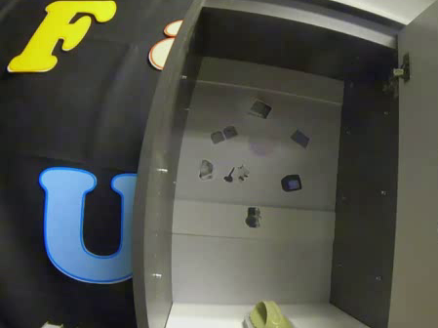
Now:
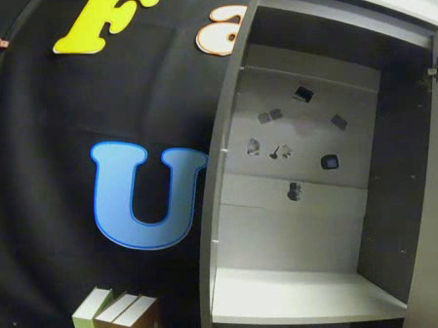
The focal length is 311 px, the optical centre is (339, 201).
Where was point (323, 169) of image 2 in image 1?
[284, 191]
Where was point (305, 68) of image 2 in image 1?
[262, 81]
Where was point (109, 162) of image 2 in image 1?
[58, 190]
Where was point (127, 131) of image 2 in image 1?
[76, 155]
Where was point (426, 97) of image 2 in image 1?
[393, 101]
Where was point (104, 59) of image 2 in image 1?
[56, 77]
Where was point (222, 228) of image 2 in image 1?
[175, 260]
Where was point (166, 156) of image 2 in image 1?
[116, 183]
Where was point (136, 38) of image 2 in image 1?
[88, 55]
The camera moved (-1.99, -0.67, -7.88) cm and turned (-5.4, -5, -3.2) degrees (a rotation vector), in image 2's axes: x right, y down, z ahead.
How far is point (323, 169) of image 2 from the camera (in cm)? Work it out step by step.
Match in image 1: (284, 191)
Lens distortion: too large to triangulate
Estimated depth: about 78.0 cm
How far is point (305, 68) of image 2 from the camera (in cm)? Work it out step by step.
Match in image 1: (262, 81)
Lens distortion: too large to triangulate
Estimated depth: about 73.3 cm
